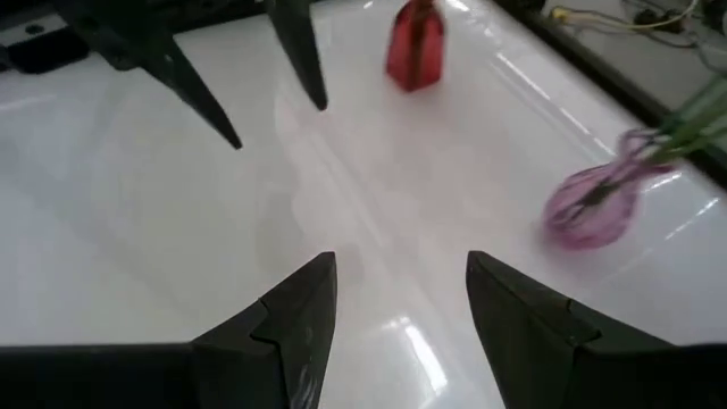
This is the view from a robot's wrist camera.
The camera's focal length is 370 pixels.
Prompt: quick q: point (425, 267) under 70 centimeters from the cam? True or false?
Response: true

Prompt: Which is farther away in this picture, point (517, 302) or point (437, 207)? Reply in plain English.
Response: Point (437, 207).

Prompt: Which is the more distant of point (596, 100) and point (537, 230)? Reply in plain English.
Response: Point (596, 100), it's more distant.

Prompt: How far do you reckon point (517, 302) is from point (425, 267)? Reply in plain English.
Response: Somewhere around 24.3 centimeters.

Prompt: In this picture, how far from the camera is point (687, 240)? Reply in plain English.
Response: Somewhere near 33.7 centimeters.

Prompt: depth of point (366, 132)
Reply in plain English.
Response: That's 40.4 centimeters.

